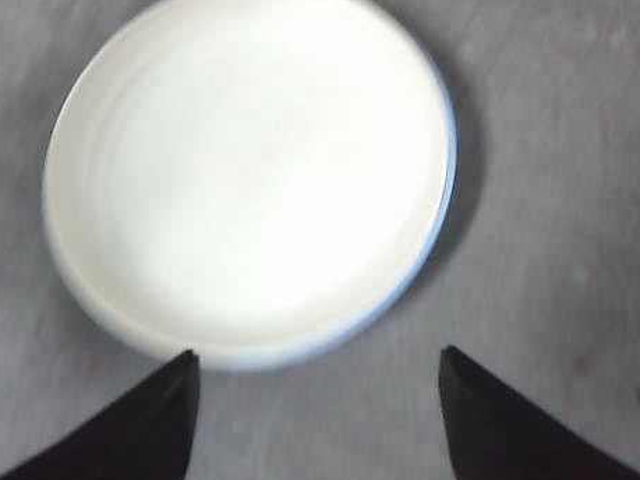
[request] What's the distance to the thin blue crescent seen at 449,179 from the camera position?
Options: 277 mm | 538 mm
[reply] 277 mm
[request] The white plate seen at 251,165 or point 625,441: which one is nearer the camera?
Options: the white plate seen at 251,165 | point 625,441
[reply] point 625,441
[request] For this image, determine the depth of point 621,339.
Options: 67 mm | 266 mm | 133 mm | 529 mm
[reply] 266 mm
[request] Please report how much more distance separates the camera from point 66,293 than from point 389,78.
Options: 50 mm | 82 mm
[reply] 50 mm
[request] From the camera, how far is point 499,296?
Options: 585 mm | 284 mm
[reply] 284 mm
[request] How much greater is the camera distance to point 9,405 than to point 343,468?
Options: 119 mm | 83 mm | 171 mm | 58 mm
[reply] 58 mm
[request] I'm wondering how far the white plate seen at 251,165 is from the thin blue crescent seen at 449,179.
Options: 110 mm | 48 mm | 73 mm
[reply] 110 mm
